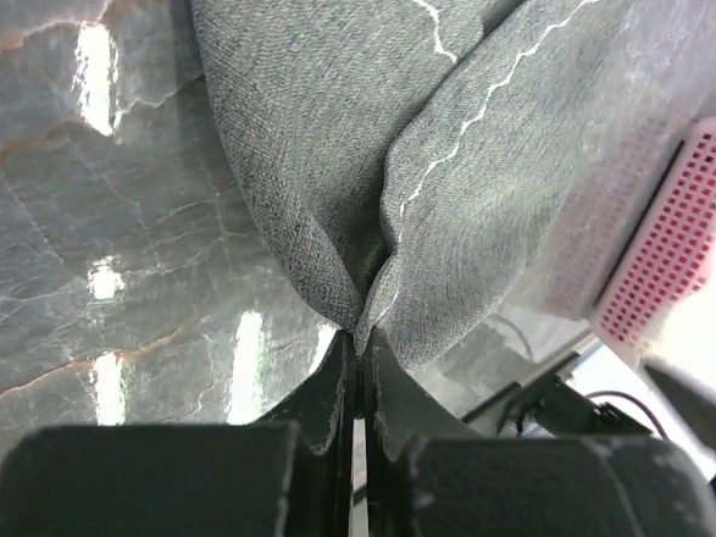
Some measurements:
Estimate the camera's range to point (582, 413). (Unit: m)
around 0.545 meters
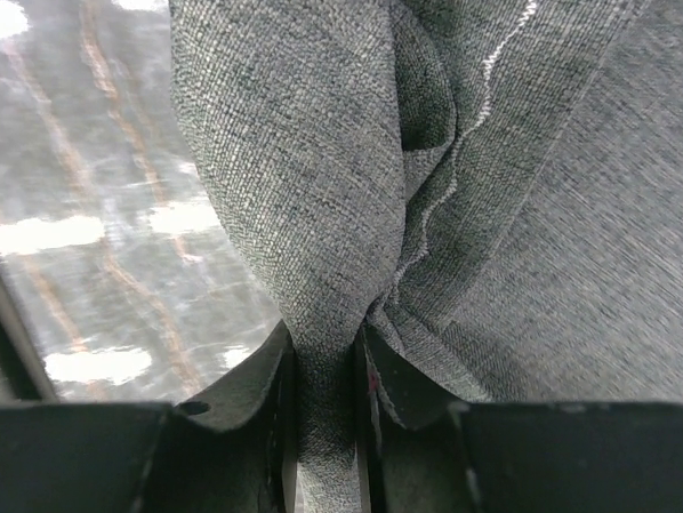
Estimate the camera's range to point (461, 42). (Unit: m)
around 0.115 meters
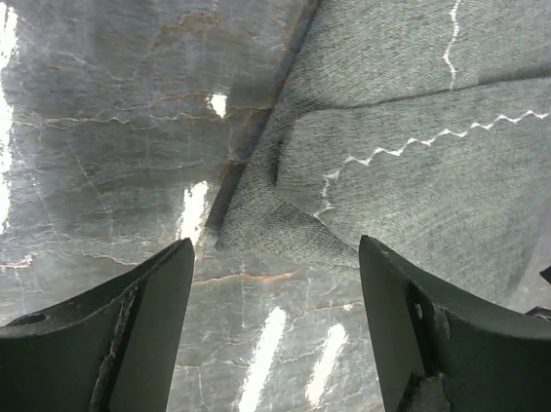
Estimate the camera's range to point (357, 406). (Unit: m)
around 0.302 meters
